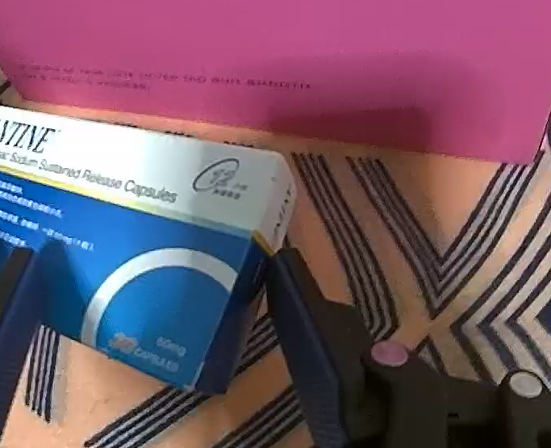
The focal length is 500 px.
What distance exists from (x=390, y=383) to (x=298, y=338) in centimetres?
2.6

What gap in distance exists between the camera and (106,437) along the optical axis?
0.154 meters

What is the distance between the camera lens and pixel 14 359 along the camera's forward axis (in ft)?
0.276

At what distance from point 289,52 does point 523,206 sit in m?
0.108

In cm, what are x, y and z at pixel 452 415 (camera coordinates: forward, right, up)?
(7.8, 3.2, -3.3)

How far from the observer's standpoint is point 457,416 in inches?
3.05

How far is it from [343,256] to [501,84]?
82 mm

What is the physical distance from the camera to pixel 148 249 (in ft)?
0.378

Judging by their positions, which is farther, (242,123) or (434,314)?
(242,123)

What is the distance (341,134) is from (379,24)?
6.2 centimetres

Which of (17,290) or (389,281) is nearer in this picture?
(17,290)

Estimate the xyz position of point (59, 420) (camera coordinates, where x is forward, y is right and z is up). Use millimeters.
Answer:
(159, -73, -75)

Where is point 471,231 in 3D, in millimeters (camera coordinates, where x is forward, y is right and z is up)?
(175, 73, -5)

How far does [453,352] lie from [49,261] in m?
0.126

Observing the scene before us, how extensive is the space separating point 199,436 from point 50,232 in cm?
8.2

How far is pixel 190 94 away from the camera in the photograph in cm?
21.4

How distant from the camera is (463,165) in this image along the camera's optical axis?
19.1cm

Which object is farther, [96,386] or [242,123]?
[242,123]

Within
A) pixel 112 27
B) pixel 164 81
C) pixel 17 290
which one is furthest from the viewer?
pixel 164 81

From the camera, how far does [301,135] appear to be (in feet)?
0.707

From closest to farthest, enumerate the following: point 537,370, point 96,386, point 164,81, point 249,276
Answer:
1. point 249,276
2. point 537,370
3. point 96,386
4. point 164,81

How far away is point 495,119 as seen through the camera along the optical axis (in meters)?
0.169

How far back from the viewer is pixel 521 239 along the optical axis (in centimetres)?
16.8
